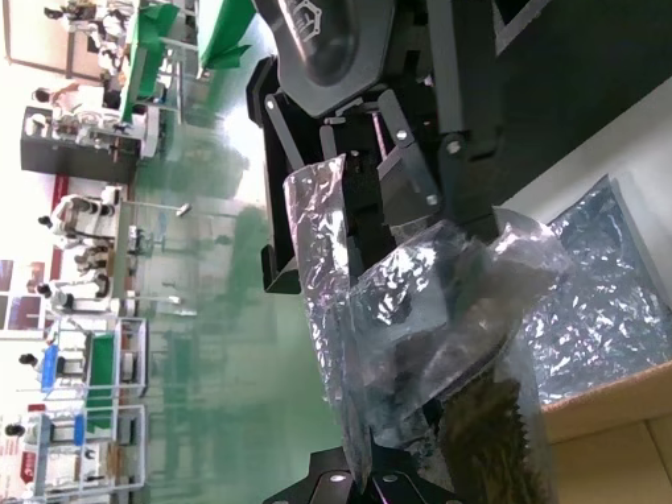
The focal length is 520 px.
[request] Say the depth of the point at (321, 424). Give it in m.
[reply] 2.56 m
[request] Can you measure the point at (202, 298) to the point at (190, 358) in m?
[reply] 0.63 m
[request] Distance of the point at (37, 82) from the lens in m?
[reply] 7.40 m
